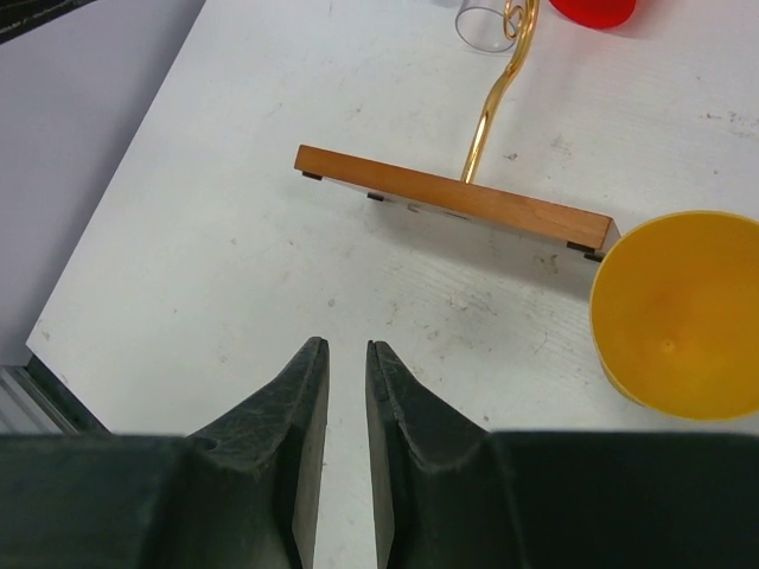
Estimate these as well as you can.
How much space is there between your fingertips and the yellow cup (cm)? Approximately 19.7 centimeters
